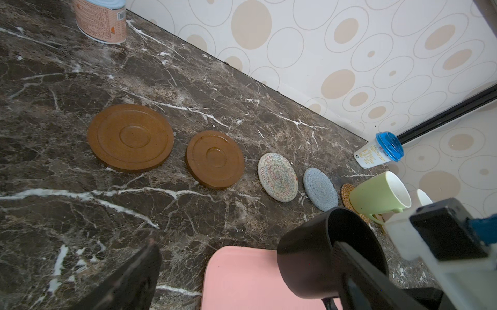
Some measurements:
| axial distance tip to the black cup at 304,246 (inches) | 2.8 |
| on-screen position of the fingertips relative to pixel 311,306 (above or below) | above |
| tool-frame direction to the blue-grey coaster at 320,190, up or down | down |
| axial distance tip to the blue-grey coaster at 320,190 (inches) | 11.0 |
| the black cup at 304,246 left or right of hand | right |
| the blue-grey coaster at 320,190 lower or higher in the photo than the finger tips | higher |
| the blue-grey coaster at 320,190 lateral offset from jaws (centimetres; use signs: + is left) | -18.0 |
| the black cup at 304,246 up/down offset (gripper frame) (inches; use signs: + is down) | 3.4 |
